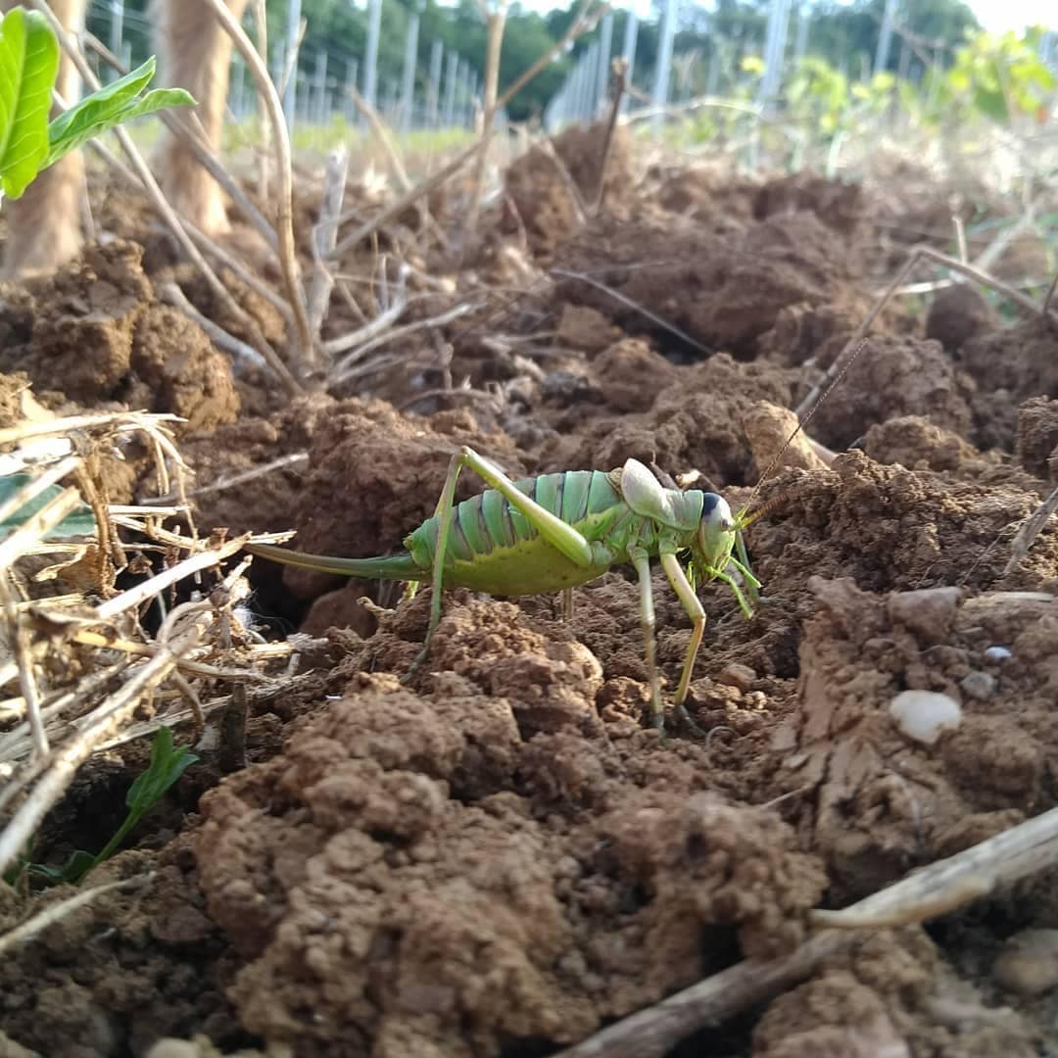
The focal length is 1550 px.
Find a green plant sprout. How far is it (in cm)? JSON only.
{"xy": [135, 805], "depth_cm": 21.7}
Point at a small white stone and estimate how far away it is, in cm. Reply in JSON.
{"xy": [925, 714], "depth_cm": 20.1}
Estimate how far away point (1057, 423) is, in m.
0.281
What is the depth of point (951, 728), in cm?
19.9
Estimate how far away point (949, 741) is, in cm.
19.8
